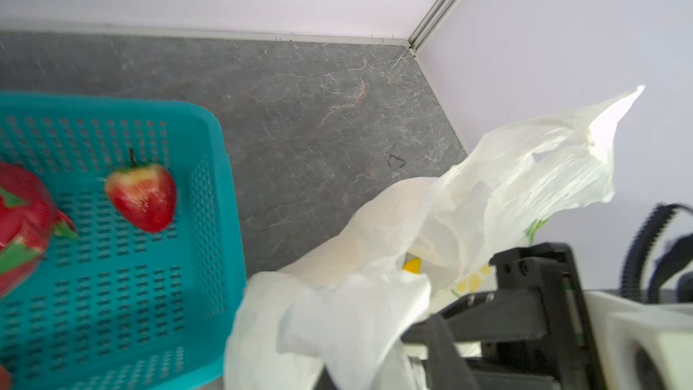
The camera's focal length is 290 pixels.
Would the centre of the photo get closer to the teal basket @ 217,203 if the teal basket @ 217,203 were nudged slightly rightward?
=> yes
If someone looks at a mirrored copy of this photo, which side, right or left, should they search for the red strawberry @ 143,196?
=> right
To tow the red strawberry @ 143,196 toward the nearer side edge of the picture, do you pull it left?
=> yes
